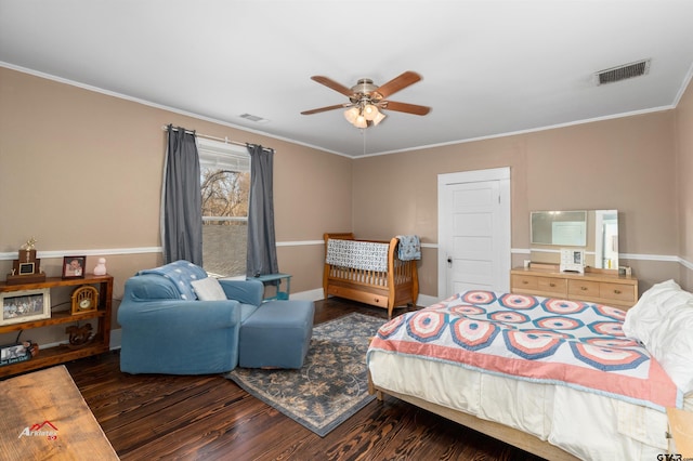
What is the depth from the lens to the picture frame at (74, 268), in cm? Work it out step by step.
Edge pixels: (62, 267), (85, 267)
Actual size across the view ≈ 20.6 cm
Apparent size = 85 - 62 = 23 px
Focal length ≈ 320 px
Distance = focal length * actual size / apparent size = 320 * 20.6 / 23 = 286.6 cm
